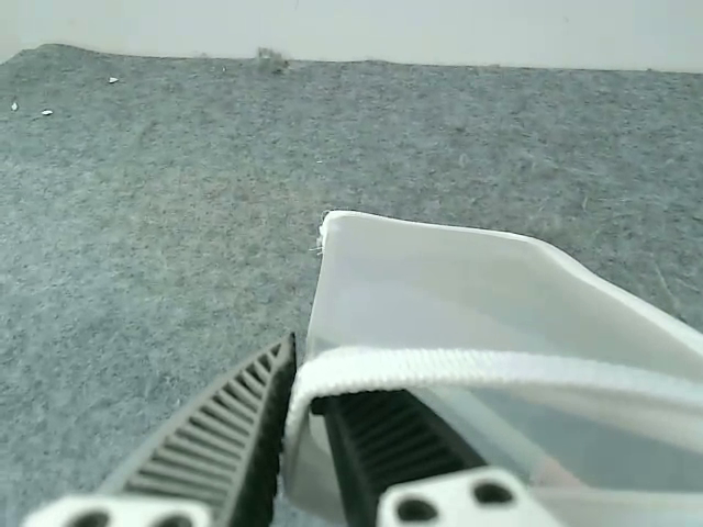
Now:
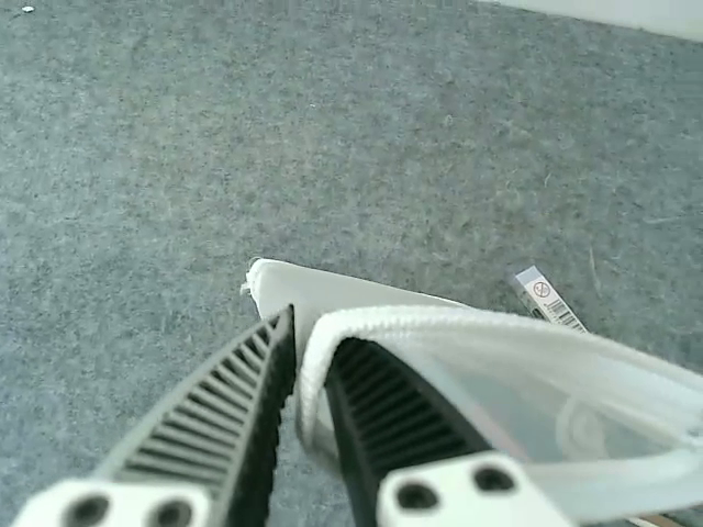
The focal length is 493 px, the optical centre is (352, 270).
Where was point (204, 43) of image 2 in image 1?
[211, 123]
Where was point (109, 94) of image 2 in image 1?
[114, 172]
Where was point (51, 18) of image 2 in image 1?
[66, 117]
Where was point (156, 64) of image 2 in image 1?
[164, 143]
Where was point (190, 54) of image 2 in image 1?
[197, 133]
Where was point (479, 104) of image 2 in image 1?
[494, 144]
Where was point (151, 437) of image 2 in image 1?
on the gripper
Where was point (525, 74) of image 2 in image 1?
[538, 116]
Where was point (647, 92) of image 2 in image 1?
[673, 119]
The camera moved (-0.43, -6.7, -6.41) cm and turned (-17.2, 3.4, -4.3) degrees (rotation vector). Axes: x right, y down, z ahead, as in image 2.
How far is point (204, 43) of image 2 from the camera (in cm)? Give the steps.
Same point in image 1: (211, 123)
Lens distortion: small
Without the rotation = (211, 123) rotated by (17.2, -3.4, 4.3) degrees = (173, -80)
Shift in y = -80 − 43 = -123 px
Pixels from centre = -80 − 270 = -350 px
Depth = (focal length × move down − pixels from centre × move ahead) ÷ shift = (493 × (-6.7) − (-350) × (-6.41)) ÷ (-123) = (-3303.1 − 2243.5) ÷ (-123) = -5546.6 ÷ (-123) = 45.1 cm
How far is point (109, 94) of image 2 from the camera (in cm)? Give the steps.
Same point in image 1: (114, 172)
Lens distortion: small
Without the rotation = (114, 172) rotated by (17.2, -3.4, 4.3) degrees = (59, -26)
Shift in y = -26 − 94 = -120 px
Pixels from centre = -26 − 270 = -296 px
Depth = (focal length × move down − pixels from centre × move ahead) ÷ shift = (493 × (-6.7) − (-296) × (-6.41)) ÷ (-120) = (-3303.1 − 1897.36) ÷ (-120) = -5200.46 ÷ (-120) = 43.3 cm
